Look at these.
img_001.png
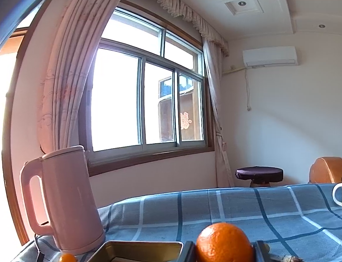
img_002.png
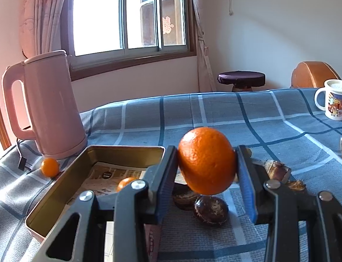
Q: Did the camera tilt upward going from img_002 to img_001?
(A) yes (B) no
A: (A)
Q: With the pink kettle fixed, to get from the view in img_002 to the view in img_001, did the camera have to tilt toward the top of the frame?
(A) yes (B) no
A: (A)
